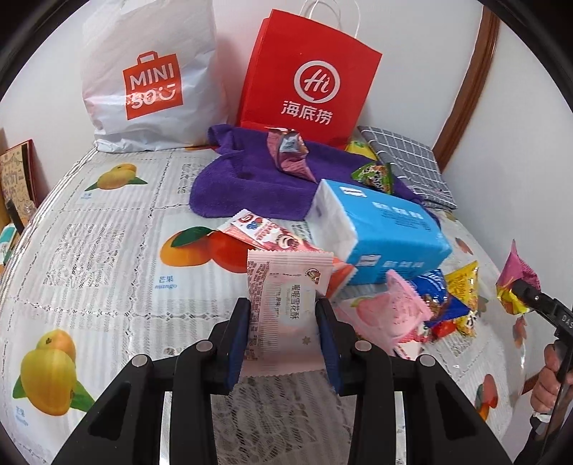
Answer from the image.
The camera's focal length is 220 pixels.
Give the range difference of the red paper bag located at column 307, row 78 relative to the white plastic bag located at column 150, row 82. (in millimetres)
Just about 88 millimetres.
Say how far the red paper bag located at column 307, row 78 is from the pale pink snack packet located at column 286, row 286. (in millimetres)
About 359 millimetres, straight-line.
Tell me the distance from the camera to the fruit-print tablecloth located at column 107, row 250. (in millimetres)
143 millimetres from the camera.
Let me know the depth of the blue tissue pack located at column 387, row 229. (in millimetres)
Roughly 169 millimetres.
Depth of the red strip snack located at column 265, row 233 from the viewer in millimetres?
185 millimetres.
